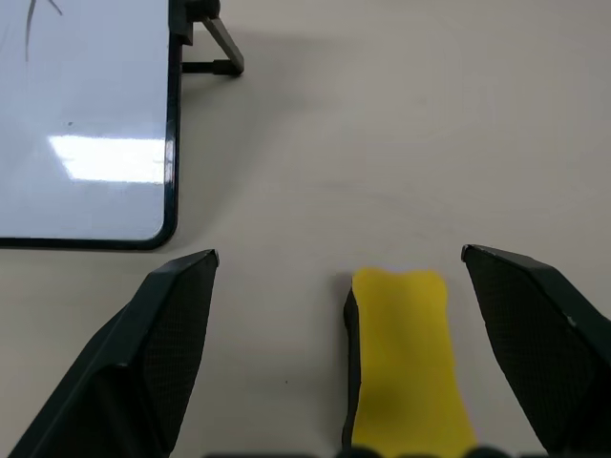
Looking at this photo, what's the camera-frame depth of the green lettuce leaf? No green lettuce leaf visible.
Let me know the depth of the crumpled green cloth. Not visible.
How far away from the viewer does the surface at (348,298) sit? 15 cm.
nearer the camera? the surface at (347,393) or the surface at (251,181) The surface at (347,393).
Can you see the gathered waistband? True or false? False.
